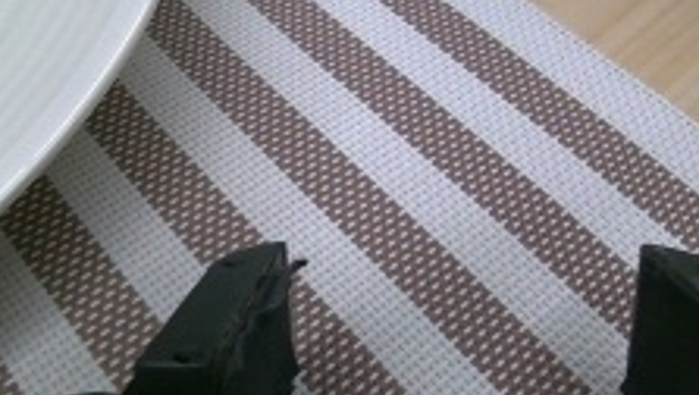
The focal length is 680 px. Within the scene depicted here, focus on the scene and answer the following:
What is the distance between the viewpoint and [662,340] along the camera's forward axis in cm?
8.1

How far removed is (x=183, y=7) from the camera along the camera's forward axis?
15.8 cm

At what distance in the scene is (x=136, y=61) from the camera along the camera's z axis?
149 millimetres

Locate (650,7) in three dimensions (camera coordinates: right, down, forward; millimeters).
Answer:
(69, -43, 154)

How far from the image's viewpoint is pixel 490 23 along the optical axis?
153 mm

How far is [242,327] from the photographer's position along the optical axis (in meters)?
0.072

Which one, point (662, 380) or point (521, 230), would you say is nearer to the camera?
point (662, 380)

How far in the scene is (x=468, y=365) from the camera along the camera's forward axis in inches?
4.18

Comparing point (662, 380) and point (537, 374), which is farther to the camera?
point (537, 374)

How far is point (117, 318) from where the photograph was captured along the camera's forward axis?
115mm

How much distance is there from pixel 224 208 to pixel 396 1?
0.065 m

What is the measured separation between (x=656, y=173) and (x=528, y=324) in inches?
1.67

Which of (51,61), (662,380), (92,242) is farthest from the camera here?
(92,242)

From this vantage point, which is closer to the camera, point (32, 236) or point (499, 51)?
point (32, 236)

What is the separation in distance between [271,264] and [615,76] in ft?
0.303

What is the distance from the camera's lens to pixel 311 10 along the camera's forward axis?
15.7 centimetres

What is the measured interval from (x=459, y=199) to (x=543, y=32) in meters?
0.050

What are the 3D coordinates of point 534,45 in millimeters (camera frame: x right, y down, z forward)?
(40, -33, 148)

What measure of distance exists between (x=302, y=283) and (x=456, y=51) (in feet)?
0.209

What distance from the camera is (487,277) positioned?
116 millimetres

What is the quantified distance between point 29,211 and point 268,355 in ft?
0.225

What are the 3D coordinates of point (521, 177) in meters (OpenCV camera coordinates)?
(0.033, -0.004, 0.128)

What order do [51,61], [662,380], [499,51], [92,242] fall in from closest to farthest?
[662,380] → [51,61] → [92,242] → [499,51]
